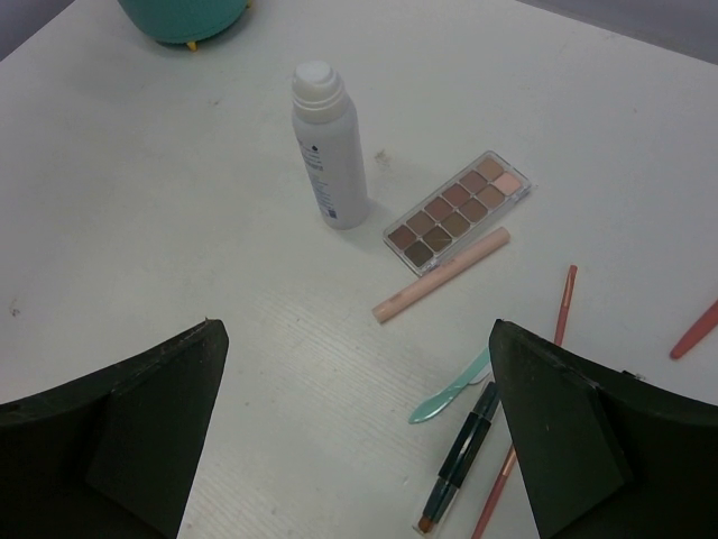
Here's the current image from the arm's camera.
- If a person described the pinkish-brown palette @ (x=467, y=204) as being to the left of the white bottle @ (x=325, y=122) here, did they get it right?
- No.
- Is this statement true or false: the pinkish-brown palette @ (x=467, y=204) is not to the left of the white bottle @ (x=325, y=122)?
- True.
